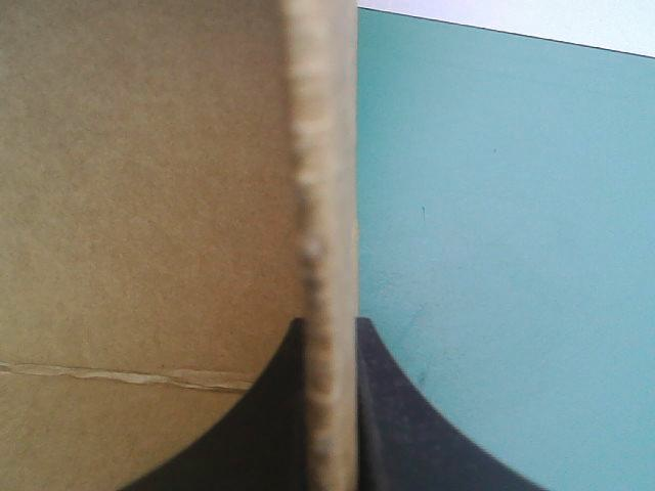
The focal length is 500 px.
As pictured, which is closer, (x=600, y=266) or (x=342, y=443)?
(x=342, y=443)

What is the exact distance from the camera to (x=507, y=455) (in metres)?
0.37

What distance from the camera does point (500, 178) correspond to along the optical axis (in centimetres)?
45.9

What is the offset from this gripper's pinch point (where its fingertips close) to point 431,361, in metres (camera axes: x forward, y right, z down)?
(0.282, 0.082, 0.079)

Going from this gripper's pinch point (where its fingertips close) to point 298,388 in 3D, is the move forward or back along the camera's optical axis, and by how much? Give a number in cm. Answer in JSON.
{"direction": "back", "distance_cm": 3.5}

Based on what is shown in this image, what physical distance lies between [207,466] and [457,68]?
20.05 inches

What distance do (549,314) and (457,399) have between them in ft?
0.33

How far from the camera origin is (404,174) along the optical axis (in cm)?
47.3

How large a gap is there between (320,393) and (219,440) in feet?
0.09

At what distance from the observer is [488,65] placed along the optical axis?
1.672 ft

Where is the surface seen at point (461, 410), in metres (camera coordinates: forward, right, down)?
(0.388, 0.102, 0.144)

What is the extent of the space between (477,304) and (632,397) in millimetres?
126

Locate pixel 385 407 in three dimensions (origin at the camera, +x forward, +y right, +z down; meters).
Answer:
(0.081, 0.009, 0.030)

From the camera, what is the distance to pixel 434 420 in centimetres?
7.8

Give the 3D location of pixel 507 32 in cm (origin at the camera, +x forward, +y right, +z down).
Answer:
(52.1, 18.5, -19.4)

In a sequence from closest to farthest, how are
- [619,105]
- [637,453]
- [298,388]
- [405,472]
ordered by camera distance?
1. [405,472]
2. [298,388]
3. [637,453]
4. [619,105]

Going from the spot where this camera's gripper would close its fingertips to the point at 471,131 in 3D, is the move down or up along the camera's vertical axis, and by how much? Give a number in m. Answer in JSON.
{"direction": "up", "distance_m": 0.118}

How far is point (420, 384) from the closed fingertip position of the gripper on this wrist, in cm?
30.1

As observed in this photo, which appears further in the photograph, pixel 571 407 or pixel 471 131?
pixel 471 131

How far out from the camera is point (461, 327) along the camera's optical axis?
411 millimetres

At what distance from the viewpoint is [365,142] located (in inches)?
19.40

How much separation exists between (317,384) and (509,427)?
1.106ft

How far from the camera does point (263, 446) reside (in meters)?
0.07

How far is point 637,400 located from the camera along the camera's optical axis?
376mm

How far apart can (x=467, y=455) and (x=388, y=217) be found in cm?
39.3

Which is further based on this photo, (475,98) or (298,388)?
(475,98)

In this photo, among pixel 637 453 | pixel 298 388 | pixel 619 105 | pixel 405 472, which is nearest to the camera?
pixel 405 472
